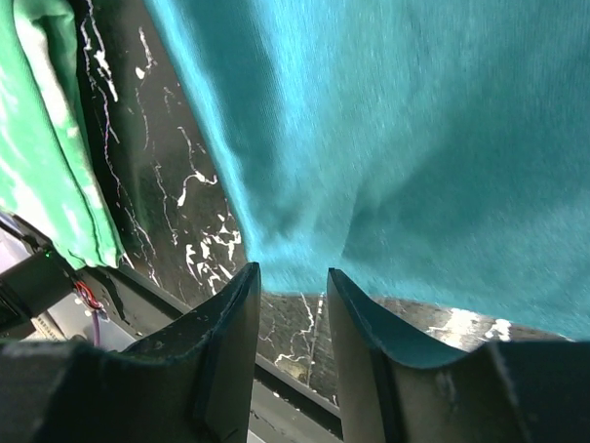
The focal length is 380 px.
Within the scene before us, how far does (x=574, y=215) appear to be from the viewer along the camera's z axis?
112 millimetres

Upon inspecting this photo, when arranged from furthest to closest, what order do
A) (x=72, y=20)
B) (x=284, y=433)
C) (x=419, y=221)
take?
(x=284, y=433) → (x=72, y=20) → (x=419, y=221)

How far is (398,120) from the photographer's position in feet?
0.427

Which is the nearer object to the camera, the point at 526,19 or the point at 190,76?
the point at 526,19

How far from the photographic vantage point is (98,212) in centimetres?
27.6

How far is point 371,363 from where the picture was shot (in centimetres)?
6.6

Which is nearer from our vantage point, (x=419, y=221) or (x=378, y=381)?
(x=378, y=381)

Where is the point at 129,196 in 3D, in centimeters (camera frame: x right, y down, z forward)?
(-11.8, -1.8, 27.1)

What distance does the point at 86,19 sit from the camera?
0.617 ft

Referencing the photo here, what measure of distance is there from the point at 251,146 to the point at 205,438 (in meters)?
0.122

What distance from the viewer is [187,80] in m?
0.166

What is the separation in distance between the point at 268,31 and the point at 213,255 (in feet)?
0.484

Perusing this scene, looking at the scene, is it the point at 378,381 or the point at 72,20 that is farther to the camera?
the point at 72,20

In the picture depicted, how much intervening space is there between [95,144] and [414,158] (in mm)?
219

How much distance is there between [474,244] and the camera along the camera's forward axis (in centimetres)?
13.4

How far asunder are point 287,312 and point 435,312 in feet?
0.320

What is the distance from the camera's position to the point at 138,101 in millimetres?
201

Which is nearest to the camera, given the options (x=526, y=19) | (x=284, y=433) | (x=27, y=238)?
(x=526, y=19)

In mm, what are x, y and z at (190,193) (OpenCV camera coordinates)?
(-60, -16, 220)

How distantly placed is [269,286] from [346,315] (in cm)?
11.3

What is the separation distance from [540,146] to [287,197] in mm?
99

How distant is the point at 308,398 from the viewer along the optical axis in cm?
28.9

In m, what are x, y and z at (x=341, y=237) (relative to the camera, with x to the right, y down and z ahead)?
(0.020, 0.007, 0.168)
